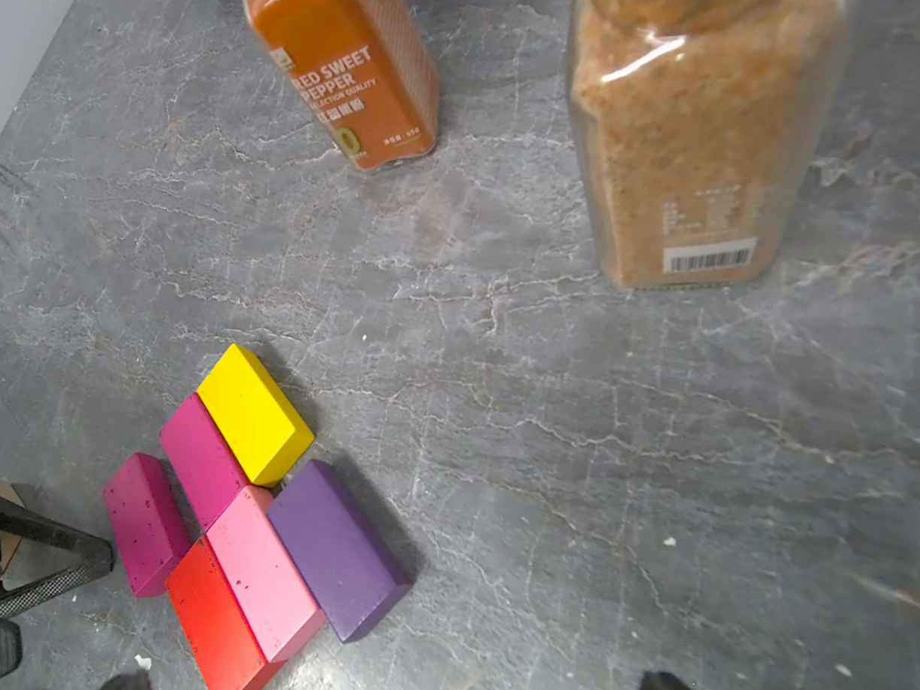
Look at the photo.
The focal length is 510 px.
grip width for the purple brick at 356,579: 3.3 centimeters
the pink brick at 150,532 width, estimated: 3.3 centimeters
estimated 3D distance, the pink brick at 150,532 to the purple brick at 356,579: 11.3 centimeters
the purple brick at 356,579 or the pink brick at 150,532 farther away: the pink brick
